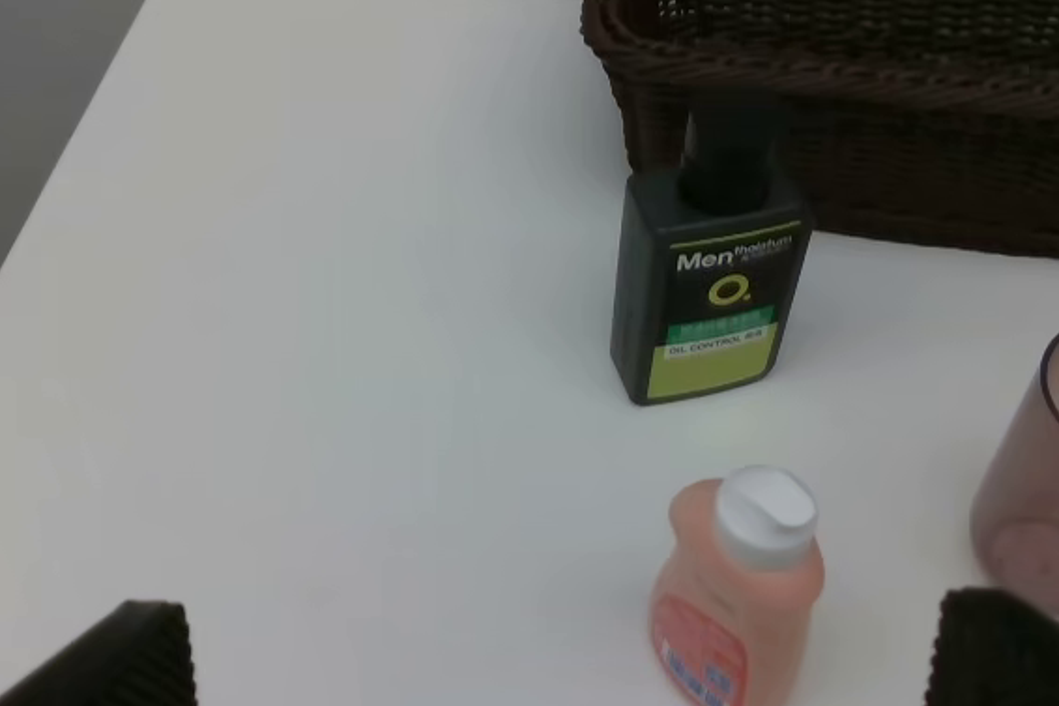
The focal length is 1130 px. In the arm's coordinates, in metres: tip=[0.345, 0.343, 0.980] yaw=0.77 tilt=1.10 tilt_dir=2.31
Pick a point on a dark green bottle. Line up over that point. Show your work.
Dark green bottle: at (710, 285)
Where the gripper would land: below the picture
Gap right in the picture ≈ 0.087 m
Gap up in the picture ≈ 0.271 m
Picture right, in the arm's axes = (cos(yaw), sin(yaw)) = (cos(0.77), sin(0.77)) = (0.718, 0.696)
Picture up, in the arm's axes = (-sin(yaw), cos(yaw)) = (-0.696, 0.718)
Move = gap right × picture right + gap up × picture up = 0.087 × (0.718, 0.696) + 0.271 × (-0.696, 0.718) = (-0.126, 0.255) m
New position = tip + move = (0.345, 0.343) + (-0.126, 0.255) = (0.219, 0.598) m
Distance to move = √((-0.126)² + 0.255²) = 0.284 m
Lined up already (within 0.02 m)? 0.284 ≥ 0.02, so no
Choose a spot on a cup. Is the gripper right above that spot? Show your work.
Cup: at (1052, 470)
Where the gripper would land: below the picture
Gap right in the picture ≈ 0.196 m
Gap up in the picture ≈ 0.172 m
Picture right, in the arm's axes = (cos(yaw), sin(yaw)) = (cos(0.77), sin(0.77)) = (0.718, 0.696)
Picture up, in the arm's axes = (-sin(yaw), cos(yaw)) = (-0.696, 0.718)
Move = gap right × picture right + gap up × picture up = 0.196 × (0.718, 0.696) + 0.172 × (-0.696, 0.718) = (0.021, 0.260) m
New position = tip + move = (0.345, 0.343) + (0.021, 0.260) = (0.366, 0.603) m
Distance to move = √(0.021² + 0.260²) = 0.261 m
Lined up (within 0.02 m)? 0.261 ≥ 0.02, so no
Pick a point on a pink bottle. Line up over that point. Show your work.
Pink bottle: at (739, 596)
Where the gripper would land: below the picture
Gap right in the picture ≈ 0.080 m
Gap up in the picture ≈ 0.124 m
Picture right, in the arm's axes = (cos(yaw), sin(yaw)) = (cos(0.77), sin(0.77)) = (0.718, 0.696)
Picture up, in the arm's axes = (-sin(yaw), cos(yaw)) = (-0.696, 0.718)
Move = gap right × picture right + gap up × picture up = 0.080 × (0.718, 0.696) + 0.124 × (-0.696, 0.718) = (-0.029, 0.145) m
New position = tip + move = (0.345, 0.343) + (-0.029, 0.145) = (0.316, 0.488) m
Distance to move = √((-0.029)² + 0.145²) = 0.148 m
Lined up already (within 0.02 m)? 0.148 ≥ 0.02, so no
